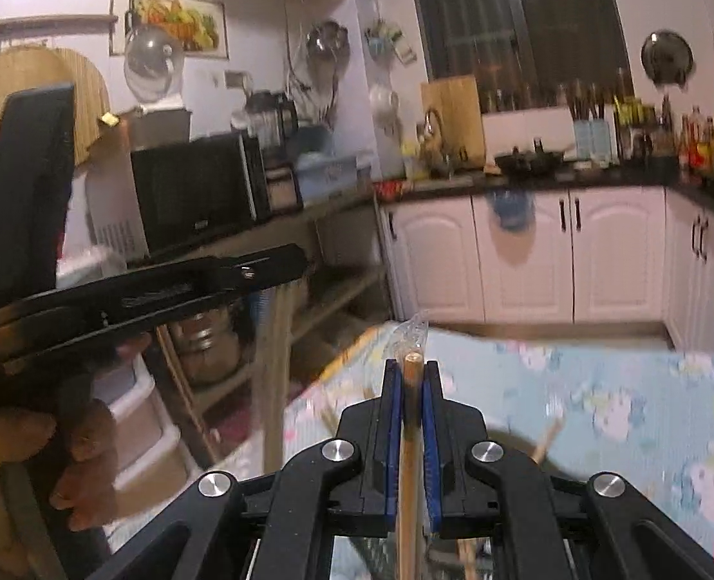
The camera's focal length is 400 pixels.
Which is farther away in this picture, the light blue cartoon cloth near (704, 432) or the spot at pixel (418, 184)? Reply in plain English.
The spot at pixel (418, 184), it's more distant.
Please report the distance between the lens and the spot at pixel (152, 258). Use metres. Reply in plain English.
It's roughly 0.86m from the lens.
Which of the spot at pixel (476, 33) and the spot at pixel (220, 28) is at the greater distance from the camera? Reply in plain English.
It would be the spot at pixel (476, 33).
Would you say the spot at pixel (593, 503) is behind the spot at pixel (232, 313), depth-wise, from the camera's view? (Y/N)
N
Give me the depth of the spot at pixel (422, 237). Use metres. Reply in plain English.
It's about 1.74m away.
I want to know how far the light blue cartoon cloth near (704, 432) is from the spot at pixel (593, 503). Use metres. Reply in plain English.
approx 0.47m
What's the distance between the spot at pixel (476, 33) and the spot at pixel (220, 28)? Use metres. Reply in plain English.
It's about 1.46m.
